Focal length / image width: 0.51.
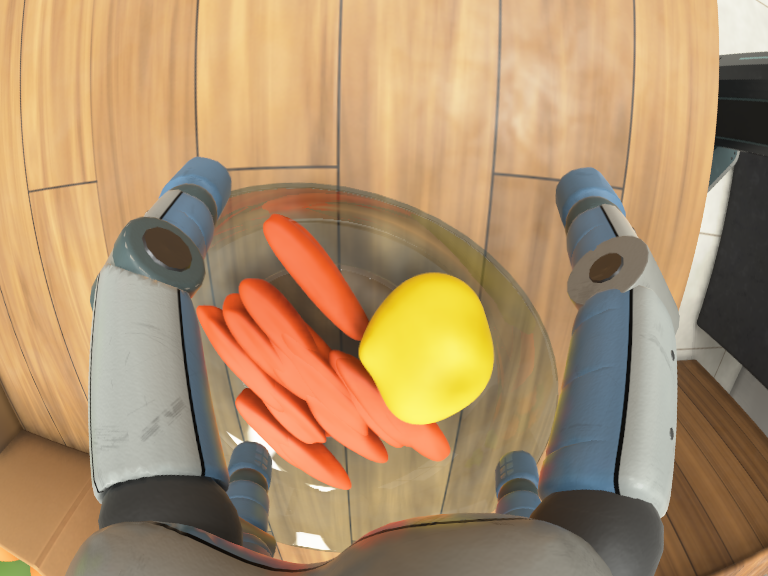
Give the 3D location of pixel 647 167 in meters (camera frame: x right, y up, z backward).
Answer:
(0.229, 0.105, -0.279)

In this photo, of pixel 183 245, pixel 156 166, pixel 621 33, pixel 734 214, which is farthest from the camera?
pixel 734 214

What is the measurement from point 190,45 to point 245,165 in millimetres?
117

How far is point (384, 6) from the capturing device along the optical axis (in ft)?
0.80

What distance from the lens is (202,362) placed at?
0.215 feet

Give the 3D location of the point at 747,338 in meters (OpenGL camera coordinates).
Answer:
(1.267, -0.176, -0.956)

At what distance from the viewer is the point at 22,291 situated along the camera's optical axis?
35.3 cm

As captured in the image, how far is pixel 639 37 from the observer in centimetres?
23.5

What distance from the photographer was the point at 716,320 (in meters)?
1.13

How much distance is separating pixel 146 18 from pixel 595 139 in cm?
39.5

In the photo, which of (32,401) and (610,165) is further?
(32,401)

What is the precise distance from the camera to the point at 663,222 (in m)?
0.30

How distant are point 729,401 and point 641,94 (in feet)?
4.86

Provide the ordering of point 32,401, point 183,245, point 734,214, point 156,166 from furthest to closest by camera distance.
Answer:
point 734,214
point 32,401
point 156,166
point 183,245

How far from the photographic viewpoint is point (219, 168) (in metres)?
0.12

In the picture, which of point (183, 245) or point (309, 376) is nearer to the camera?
point (183, 245)

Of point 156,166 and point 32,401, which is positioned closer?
point 156,166

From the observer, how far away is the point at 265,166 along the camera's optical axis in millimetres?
295

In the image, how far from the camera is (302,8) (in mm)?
244

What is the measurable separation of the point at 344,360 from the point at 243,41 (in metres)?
0.27

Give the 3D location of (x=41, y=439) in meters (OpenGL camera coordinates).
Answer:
(-0.584, -0.258, -0.458)

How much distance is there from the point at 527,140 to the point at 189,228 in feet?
0.88

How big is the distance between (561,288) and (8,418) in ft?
2.77
